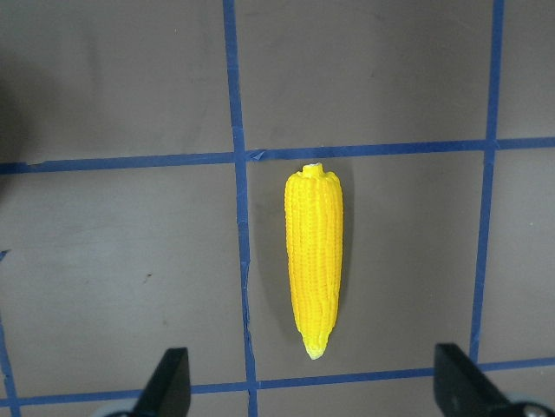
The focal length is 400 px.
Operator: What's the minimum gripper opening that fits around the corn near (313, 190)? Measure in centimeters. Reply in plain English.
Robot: The width across the corn near (313, 190) works out to 4.8 cm.
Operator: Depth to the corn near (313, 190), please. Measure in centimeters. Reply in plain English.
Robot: Relative to the camera, the corn near (313, 190) sits at a depth of 34.3 cm.
